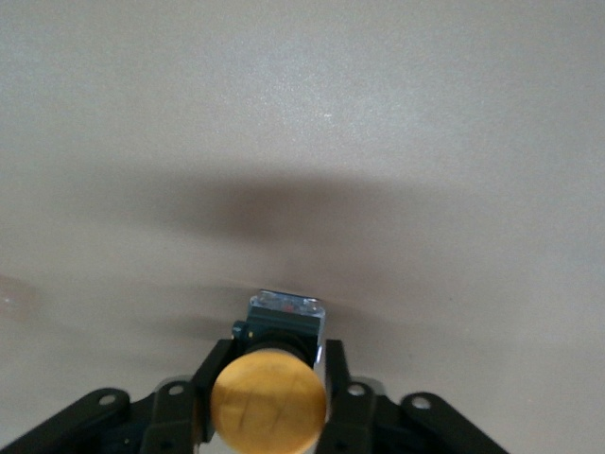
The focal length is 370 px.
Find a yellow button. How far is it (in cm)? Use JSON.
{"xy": [267, 399], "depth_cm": 11.8}
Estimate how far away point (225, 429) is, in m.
0.12
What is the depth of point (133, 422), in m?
0.11
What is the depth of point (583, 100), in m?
0.17
